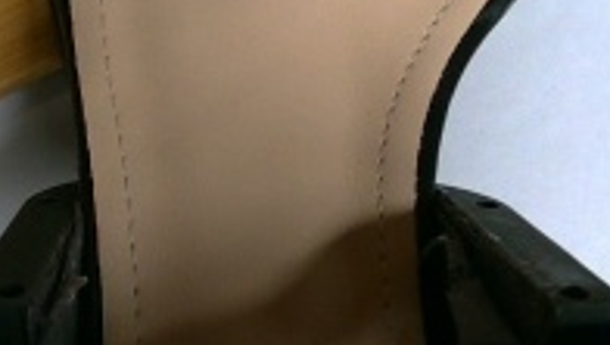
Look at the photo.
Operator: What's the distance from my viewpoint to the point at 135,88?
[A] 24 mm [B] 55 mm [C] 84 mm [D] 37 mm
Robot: C
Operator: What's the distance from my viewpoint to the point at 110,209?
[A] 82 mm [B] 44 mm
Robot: A
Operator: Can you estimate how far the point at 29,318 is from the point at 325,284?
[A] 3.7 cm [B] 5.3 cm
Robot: A
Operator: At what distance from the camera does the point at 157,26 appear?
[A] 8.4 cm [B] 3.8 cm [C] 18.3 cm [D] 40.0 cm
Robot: A
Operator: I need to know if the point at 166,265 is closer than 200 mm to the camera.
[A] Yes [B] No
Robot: A
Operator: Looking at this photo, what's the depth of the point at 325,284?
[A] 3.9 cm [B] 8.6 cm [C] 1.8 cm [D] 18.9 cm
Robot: B
